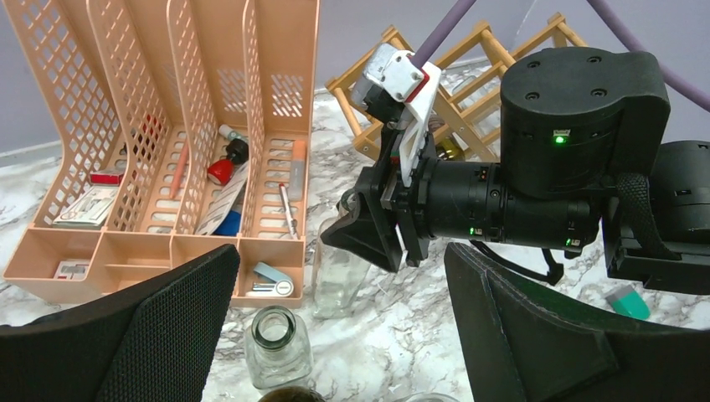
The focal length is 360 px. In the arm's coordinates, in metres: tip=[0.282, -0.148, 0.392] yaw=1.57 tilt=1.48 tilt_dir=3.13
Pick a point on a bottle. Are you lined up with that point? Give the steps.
Bottle: pixel (277, 343)
Going straight down, the gripper lands at: (307, 390)
Offset right in the picture ≈ -0.028 m
Offset up in the picture ≈ -0.007 m, ignoring height (the point only appears above the landing spot because of the viewpoint)
Picture right, in the arm's axes = (cos(yaw), sin(yaw)) = (cos(1.57), sin(1.57)) = (0.001, 1.000)
Picture up, in the arm's axes = (-sin(yaw), cos(yaw)) = (-1.000, 0.001)
Move = offset right · picture right + offset up · picture up = -0.028 · (0.001, 1.000) + (-0.007) · (-1.000, 0.001) = (0.007, -0.028) m
Target = tip + move = (0.282, -0.148) + (0.007, -0.028) = (0.289, -0.176) m
Distance to move = √(0.007² + (-0.028)²) = 0.029 m
Lined up (within 0.02 m)? 0.029 ≥ 0.02, so no
